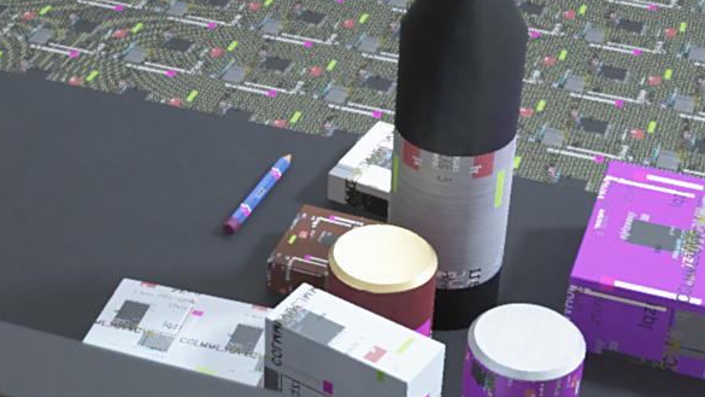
the spot at x=359, y=262 depth from viewpoint - 104cm
the pencil at x=256, y=196 or the can at x=522, y=381 farther away - The pencil
camera range to the spot at x=188, y=214 - 126cm
range to the spot at x=78, y=146 - 134cm
closer: the bottle at x=459, y=121 or the spot at x=589, y=198 - The bottle at x=459, y=121
